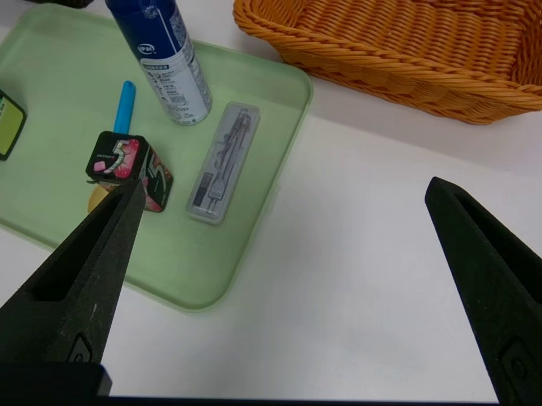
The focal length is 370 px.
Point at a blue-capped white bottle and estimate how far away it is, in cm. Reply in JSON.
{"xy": [148, 18], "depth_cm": 25.4}
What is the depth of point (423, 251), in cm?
31.8
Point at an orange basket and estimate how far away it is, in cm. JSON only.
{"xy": [479, 61], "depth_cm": 36.4}
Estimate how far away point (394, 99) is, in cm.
36.3
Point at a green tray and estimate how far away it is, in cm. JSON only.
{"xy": [62, 64], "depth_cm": 43.2}
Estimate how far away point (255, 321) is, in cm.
31.3
